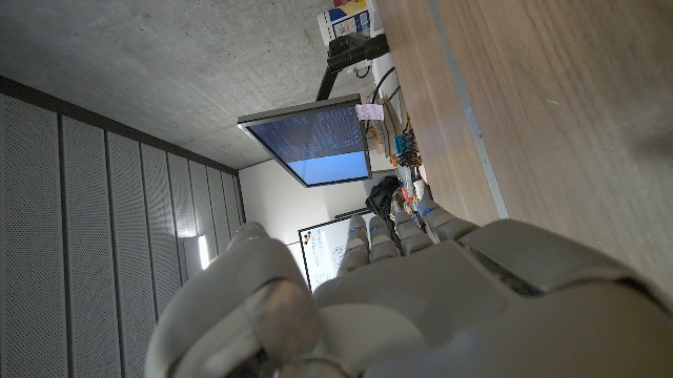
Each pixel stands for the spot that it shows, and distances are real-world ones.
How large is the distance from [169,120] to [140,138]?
0.257 m

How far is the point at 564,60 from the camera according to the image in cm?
13.1

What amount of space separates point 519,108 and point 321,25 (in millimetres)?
988

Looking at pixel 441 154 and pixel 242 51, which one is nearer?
pixel 441 154

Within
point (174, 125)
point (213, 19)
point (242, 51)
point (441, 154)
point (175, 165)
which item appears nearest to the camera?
point (441, 154)

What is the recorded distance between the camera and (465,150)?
0.287 meters

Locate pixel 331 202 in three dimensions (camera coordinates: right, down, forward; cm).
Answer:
(-6.2, 1.4, 246.6)

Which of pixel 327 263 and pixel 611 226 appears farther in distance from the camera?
pixel 327 263

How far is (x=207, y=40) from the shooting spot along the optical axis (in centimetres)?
112.2

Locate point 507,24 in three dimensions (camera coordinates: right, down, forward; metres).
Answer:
(0.122, -0.116, 0.167)

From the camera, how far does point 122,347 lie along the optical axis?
1222 millimetres

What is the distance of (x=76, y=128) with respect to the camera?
128.2 centimetres

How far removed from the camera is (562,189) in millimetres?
155

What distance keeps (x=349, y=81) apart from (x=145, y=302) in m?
1.864

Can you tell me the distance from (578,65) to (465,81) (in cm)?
13.4

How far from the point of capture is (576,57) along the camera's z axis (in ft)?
0.406

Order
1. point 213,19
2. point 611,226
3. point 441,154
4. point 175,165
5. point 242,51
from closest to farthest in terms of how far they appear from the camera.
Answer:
point 611,226 < point 441,154 < point 213,19 < point 242,51 < point 175,165

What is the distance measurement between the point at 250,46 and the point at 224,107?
0.548 meters

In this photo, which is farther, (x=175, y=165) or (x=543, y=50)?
(x=175, y=165)

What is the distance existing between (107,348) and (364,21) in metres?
1.841

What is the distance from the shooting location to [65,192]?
1170mm

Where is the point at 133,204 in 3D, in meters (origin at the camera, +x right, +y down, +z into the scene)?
(-1.294, 0.021, 1.474)

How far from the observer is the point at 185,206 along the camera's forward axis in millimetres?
1877
